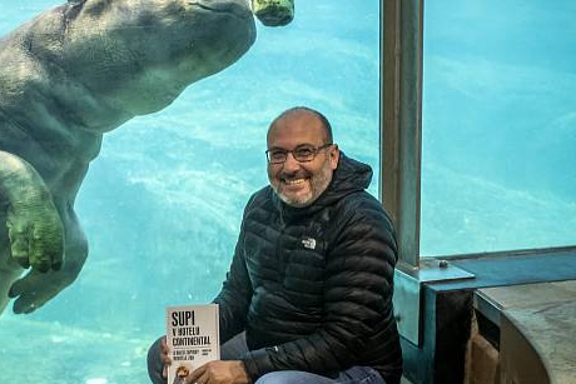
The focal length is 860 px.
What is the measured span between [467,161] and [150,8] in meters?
40.4

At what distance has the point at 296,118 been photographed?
304 cm

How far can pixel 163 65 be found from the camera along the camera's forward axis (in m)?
4.60

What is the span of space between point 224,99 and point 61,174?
25.9 feet

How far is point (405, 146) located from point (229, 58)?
1159 millimetres

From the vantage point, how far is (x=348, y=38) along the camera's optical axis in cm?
605

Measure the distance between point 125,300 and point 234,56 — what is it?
14.8m

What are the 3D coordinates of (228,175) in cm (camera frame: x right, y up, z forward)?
(-114, 31, 1642)

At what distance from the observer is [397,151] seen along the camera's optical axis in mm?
3881

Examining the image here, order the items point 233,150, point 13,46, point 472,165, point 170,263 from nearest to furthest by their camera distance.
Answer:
1. point 13,46
2. point 233,150
3. point 170,263
4. point 472,165

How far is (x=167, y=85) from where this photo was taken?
472 cm

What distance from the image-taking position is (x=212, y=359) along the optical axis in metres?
2.88

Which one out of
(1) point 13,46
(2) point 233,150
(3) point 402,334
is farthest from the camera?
(2) point 233,150

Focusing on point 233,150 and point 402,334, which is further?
point 233,150

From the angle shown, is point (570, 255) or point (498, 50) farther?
point (498, 50)

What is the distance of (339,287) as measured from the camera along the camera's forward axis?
2.88 meters

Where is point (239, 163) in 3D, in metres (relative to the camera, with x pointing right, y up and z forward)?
(-1.01, 0.60, 17.93)

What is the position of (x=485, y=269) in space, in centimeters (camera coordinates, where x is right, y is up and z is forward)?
(85, -34, 378)

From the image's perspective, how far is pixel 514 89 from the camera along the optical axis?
1611 inches

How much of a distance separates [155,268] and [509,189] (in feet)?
84.2

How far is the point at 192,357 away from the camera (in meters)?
2.87

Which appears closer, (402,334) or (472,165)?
(402,334)

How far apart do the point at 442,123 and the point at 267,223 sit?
121ft
